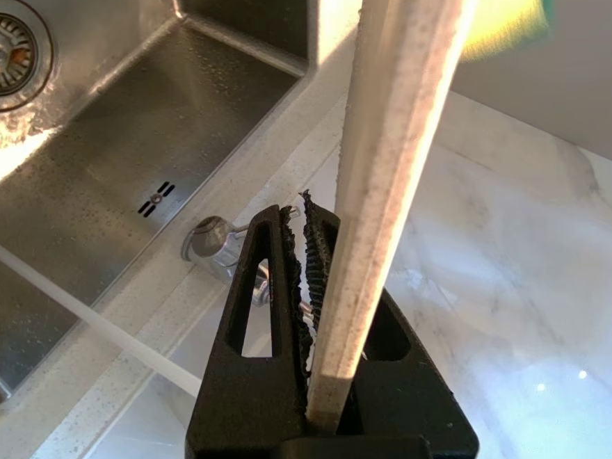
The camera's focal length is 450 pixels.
How far away from the viewer does point (168, 141) sit? Use centimeters. Answer: 53.9 cm.
Which lies at a shorter distance from the camera: point (16, 355) or point (246, 19)? Answer: Point (16, 355).
camera to point (45, 265) distance pls
Use centimeters. Answer: 45.3 cm.
Point (457, 245) and the steel sink at (123, 160): which of them is farther from the lens? Answer: Point (457, 245).
Give the depth of point (102, 114) relative to the camera. Use centimeters. Answer: 54.2 cm.
